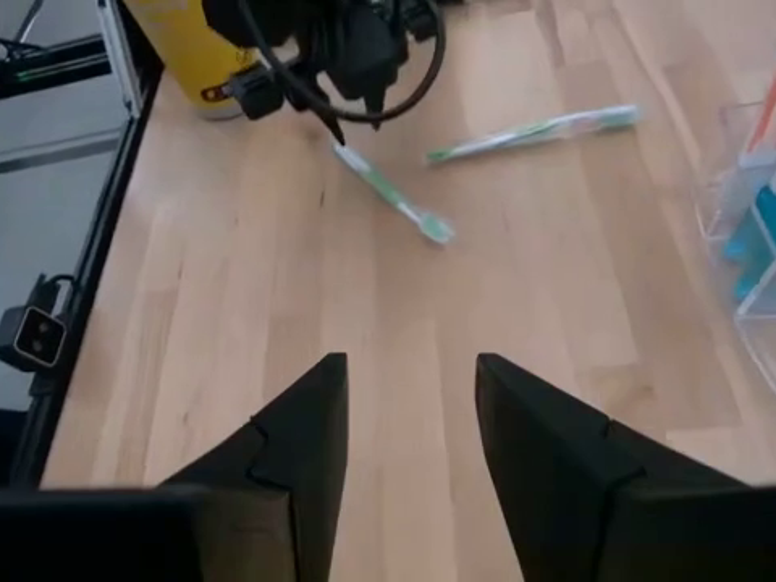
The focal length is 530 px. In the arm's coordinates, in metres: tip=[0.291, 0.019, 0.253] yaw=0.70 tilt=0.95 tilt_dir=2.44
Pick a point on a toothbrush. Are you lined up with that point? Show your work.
Toothbrush: at (434, 227)
Where the gripper would land if lowered vertically: (486, 542)
Error right in the image ~ -0.015 m
Error up in the image ~ 0.244 m
Image right, in the arm's axes = (cos(yaw), sin(yaw)) = (cos(0.70), sin(0.70)) = (0.765, 0.644)
Image up, in the arm's axes = (-sin(yaw), cos(yaw)) = (-0.644, 0.765)
Move = error right * image right + error up * image up = -0.015 * (0.765, 0.644) + 0.244 * (-0.644, 0.765) = (-0.169, 0.177) m
Goal = tip + move = (0.291, 0.019) + (-0.169, 0.177) = (0.122, 0.196) m
Length of the move = sqrt((-0.169)**2 + 0.177**2) = 0.245 m
Lined up (within 0.02 m)? 0.245 >= 0.02, so no
